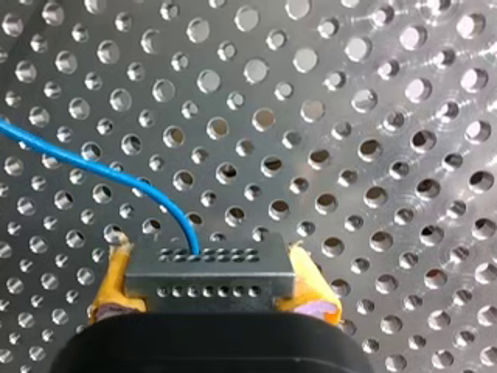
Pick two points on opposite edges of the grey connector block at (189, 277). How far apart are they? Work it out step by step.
Actual size ≈ 3.9 cm
Edge pixels: (126, 283), (292, 269)
Size in pixels = √((292 - 126)² + (283 - 269)²) = 167 px
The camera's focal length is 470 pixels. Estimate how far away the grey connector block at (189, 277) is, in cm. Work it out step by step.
Distance = focal length × actual size / size in pixels = 470 × 3.9 / 167 = 11.0 cm
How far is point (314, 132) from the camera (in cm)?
19.4
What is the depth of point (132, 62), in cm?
20.0
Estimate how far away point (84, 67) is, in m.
0.20
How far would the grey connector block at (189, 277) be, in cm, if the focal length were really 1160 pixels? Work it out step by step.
Distance = focal length × actual size / size in pixels = 1160 × 3.9 / 167 = 27.1 cm
